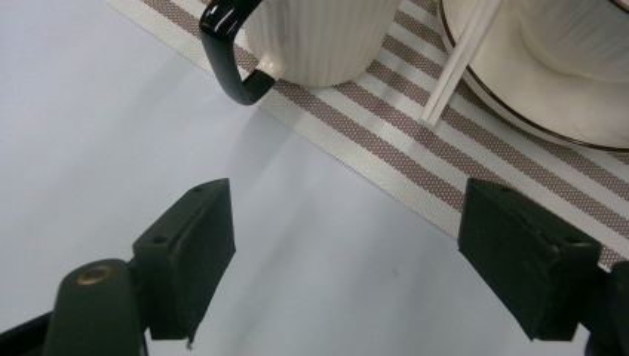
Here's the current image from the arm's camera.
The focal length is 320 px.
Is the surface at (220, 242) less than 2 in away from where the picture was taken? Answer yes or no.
no

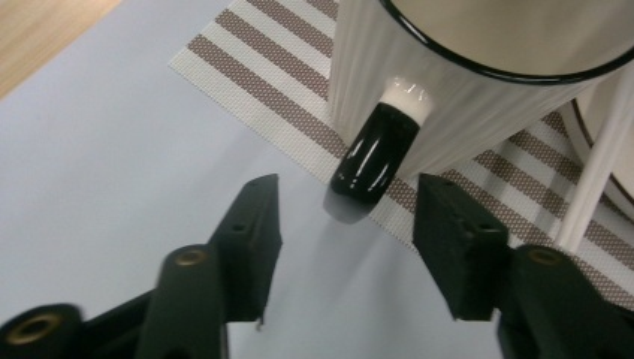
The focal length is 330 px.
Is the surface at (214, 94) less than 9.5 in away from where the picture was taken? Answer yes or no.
yes

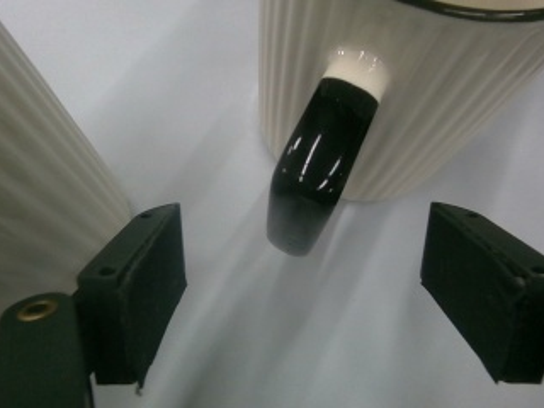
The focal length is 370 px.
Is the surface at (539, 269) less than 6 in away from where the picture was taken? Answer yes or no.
yes

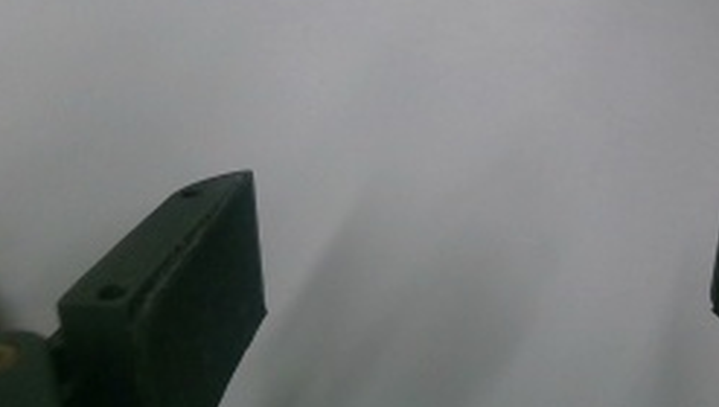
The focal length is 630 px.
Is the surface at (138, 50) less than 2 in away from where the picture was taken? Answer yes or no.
no

